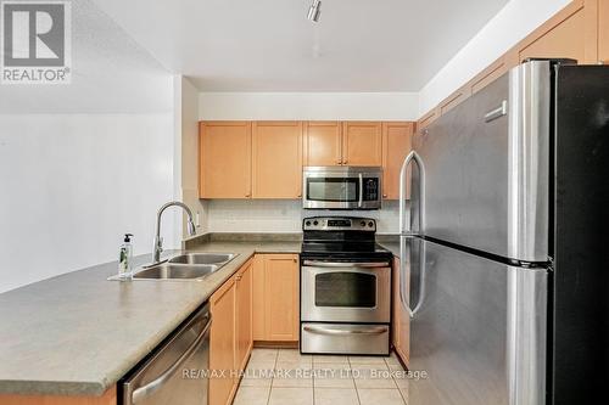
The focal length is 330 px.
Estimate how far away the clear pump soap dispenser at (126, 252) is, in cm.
181.6
